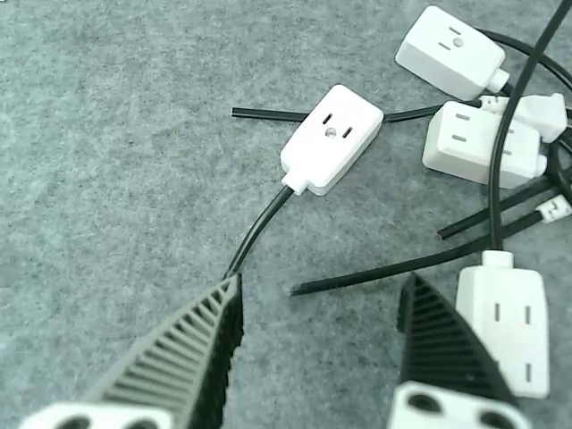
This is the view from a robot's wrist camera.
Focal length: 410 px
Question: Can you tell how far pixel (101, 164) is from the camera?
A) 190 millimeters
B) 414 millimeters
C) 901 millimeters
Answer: A) 190 millimeters

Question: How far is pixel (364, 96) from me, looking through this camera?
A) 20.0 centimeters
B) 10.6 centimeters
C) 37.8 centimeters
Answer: A) 20.0 centimeters

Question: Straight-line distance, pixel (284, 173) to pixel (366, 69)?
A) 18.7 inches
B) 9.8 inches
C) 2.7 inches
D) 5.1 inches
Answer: C) 2.7 inches

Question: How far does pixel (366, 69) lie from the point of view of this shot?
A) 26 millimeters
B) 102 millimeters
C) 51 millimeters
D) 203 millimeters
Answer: D) 203 millimeters

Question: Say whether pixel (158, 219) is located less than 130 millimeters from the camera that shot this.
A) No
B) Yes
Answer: A) No

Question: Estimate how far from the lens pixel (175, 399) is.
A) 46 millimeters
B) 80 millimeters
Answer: B) 80 millimeters

